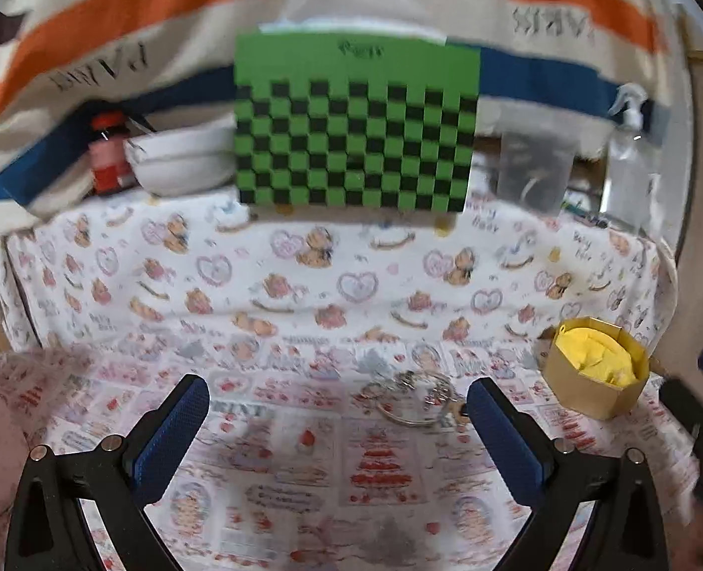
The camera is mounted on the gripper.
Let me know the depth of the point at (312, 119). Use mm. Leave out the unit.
185
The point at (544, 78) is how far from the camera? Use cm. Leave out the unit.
24.4
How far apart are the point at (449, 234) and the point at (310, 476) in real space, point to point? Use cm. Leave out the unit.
21.7
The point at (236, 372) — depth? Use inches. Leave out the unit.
9.6
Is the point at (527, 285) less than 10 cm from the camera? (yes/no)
no
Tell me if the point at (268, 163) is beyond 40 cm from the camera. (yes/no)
no
